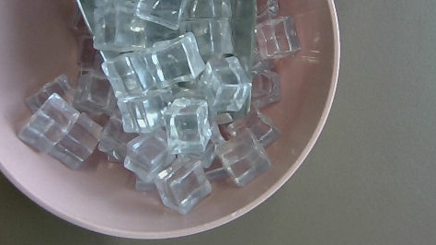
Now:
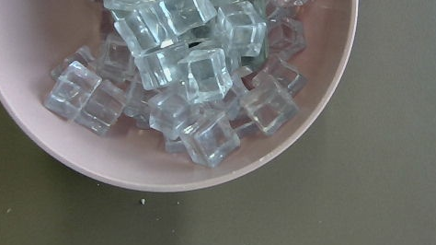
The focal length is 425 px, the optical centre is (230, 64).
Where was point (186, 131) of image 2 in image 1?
[160, 176]
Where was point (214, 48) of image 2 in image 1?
[198, 99]
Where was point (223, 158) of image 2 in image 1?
[194, 205]
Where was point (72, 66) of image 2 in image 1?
[50, 99]
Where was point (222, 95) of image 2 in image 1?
[201, 146]
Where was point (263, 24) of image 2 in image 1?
[249, 84]
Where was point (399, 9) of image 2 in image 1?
[367, 67]
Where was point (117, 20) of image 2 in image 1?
[104, 61]
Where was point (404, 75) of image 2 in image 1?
[364, 128]
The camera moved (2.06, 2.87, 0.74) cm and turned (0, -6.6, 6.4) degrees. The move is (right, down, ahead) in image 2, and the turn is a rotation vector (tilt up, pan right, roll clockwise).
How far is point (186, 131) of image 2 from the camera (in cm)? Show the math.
Match in image 1: (160, 176)
Lens distortion: small
Without the rotation = (160, 176) rotated by (0, 6.6, -6.4) degrees = (222, 179)
Shift in y = 179 - 131 = 48 px
Pixels from centre = 179 - 64 = 115 px
Depth = (focal length * move down - pixels from centre * move ahead) / shift = (425 * 2.87 - 115 * 0.74) / 48 = (1219.75 - 85.1) / 48 = 1134.65 / 48 = 23.6 cm
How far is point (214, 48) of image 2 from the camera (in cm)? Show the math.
Match in image 1: (198, 99)
Lens distortion: small
Without the rotation = (198, 99) rotated by (0, 6.6, -6.4) degrees = (251, 100)
Shift in y = 100 - 48 = 52 px
Pixels from centre = 100 - 64 = 36 px
Depth = (focal length * move down - pixels from centre * move ahead) / shift = (425 * 2.87 - 36 * 0.74) / 52 = (1219.75 - 26.64) / 52 = 1193.11 / 52 = 22.9 cm
